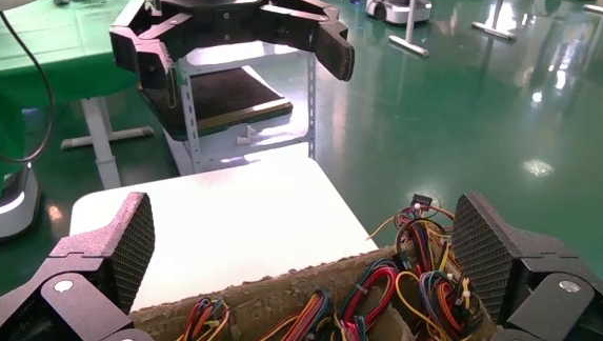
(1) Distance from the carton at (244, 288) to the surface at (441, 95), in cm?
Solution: 271 centimeters
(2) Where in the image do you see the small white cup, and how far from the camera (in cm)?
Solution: not found
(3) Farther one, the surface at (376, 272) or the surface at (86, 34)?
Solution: the surface at (86, 34)
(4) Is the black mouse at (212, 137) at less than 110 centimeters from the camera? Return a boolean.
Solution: not visible
